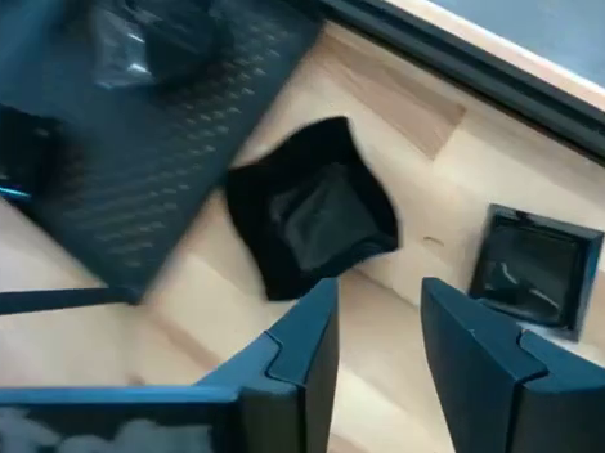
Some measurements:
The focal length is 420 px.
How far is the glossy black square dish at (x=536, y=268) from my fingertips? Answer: 157mm
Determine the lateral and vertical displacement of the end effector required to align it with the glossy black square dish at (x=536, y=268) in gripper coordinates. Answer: right 94mm, down 48mm
